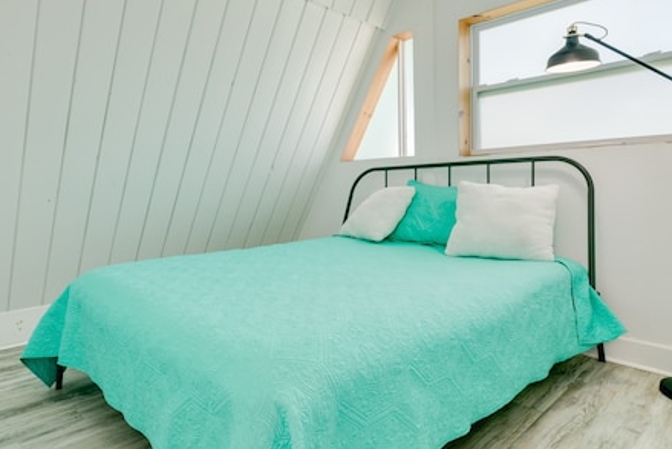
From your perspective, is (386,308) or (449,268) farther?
(449,268)

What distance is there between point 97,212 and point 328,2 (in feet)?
5.75

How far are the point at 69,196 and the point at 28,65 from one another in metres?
0.71

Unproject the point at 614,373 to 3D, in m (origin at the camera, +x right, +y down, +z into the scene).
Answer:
(1.20, 0.64, 2.20)

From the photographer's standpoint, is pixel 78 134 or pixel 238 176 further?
pixel 238 176

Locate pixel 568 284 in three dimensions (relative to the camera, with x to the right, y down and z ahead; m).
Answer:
(0.92, 0.23, 1.98)

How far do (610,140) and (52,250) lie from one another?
9.44ft

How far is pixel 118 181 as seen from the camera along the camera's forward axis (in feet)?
7.73

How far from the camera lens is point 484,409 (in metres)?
1.43

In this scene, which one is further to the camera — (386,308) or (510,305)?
(510,305)

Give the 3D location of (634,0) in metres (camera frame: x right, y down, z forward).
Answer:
(1.42, -1.08, 2.29)

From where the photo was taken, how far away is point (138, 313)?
136 centimetres

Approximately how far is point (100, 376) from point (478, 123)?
2379 millimetres

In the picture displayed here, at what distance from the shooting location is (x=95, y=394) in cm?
184

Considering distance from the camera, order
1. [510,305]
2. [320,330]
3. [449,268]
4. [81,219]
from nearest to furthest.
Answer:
[320,330]
[510,305]
[449,268]
[81,219]

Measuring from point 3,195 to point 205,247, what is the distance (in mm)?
1318

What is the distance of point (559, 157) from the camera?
2.37 meters

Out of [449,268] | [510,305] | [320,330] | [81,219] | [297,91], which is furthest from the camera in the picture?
[297,91]

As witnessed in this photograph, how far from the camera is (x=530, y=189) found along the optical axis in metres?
2.25

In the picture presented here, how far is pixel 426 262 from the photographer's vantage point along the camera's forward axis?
2038 mm

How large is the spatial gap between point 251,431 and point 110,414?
42.9 inches

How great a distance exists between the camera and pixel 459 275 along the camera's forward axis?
1.79 meters

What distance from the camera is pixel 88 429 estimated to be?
62.4 inches
